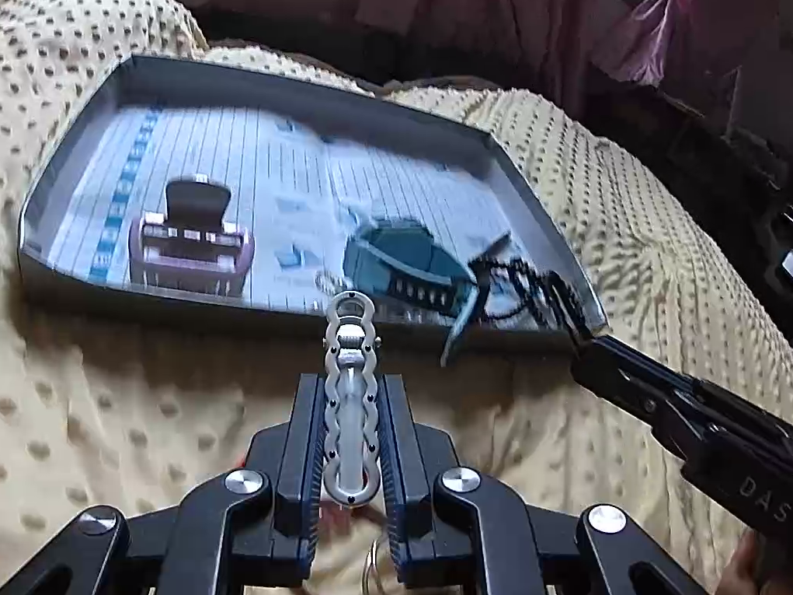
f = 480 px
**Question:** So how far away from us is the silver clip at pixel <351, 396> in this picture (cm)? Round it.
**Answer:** 11

